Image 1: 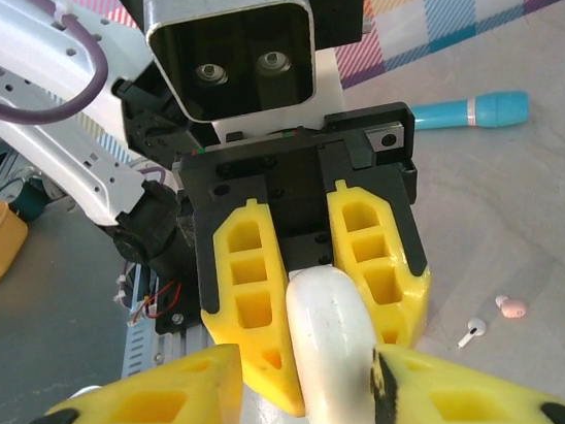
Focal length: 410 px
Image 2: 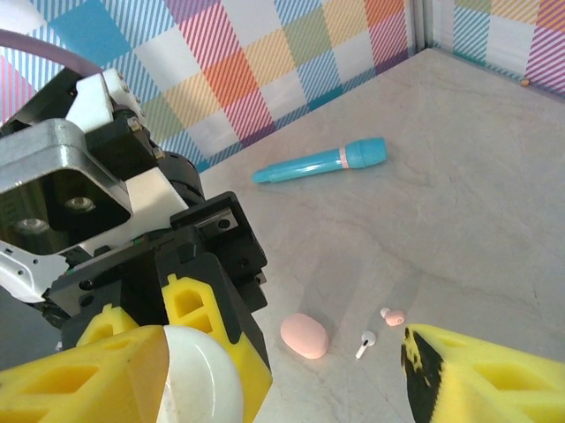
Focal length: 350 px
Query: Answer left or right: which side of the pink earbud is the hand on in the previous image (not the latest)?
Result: left
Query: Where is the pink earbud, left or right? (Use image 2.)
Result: right
